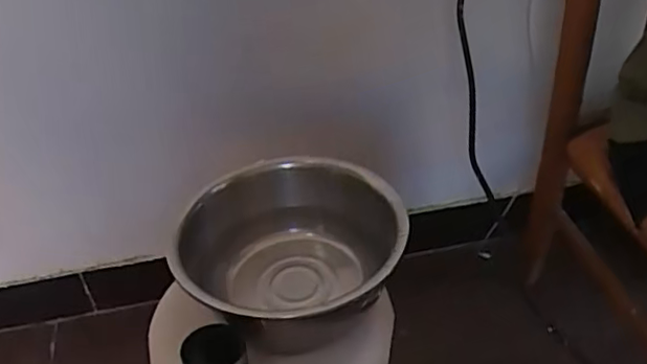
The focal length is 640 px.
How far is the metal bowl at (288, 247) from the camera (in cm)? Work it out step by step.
Edge pixels: (176, 237), (407, 237)
Real size ~ 24.3 cm
Apparent size = 407 - 176 = 231 px
Depth = focal length * real size / apparent size = 640 * 24.3 / 231 = 67.3 cm
